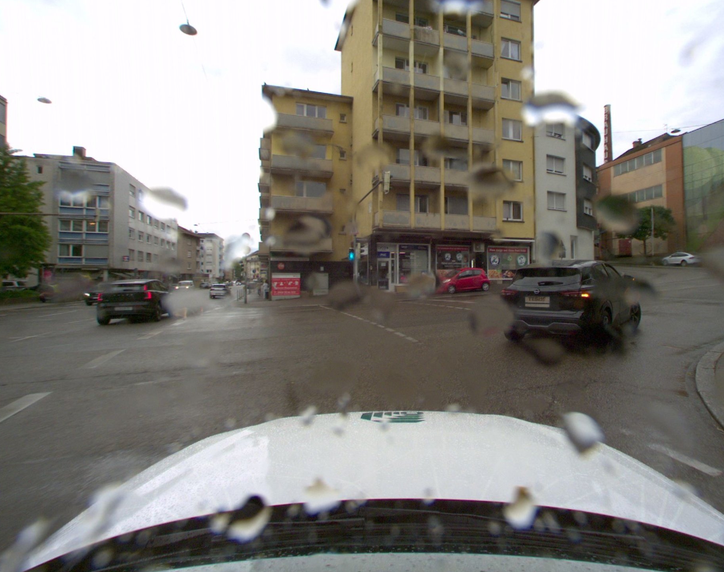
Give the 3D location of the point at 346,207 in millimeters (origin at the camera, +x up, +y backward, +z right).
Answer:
(6105, -29893, -1134)

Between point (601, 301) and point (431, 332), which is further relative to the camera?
point (431, 332)

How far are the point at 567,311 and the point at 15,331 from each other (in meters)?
16.0

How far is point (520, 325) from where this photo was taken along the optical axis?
20.9 feet

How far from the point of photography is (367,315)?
41.9 feet

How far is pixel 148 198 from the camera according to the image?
198 feet

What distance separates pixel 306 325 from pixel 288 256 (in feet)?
60.8

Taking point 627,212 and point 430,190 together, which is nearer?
point 430,190

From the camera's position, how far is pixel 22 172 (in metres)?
31.7

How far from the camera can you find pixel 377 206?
24.0 meters

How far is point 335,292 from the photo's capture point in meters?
29.8

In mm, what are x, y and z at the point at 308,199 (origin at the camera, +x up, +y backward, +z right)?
(6313, -28024, -3792)

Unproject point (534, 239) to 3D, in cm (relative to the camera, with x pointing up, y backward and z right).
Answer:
(338, -2709, 1273)

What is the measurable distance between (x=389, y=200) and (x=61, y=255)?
4094 cm

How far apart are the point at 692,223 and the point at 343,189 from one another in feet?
160

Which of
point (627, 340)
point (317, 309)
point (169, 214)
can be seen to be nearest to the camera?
point (627, 340)

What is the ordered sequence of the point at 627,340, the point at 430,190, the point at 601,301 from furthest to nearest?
the point at 430,190 > the point at 627,340 > the point at 601,301

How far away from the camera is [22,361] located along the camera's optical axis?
24.6ft

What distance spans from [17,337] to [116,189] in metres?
42.9

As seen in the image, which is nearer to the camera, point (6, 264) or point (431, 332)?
point (431, 332)

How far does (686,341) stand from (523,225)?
2133cm

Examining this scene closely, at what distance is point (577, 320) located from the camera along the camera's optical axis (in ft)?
19.9

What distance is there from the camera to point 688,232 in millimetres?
48238
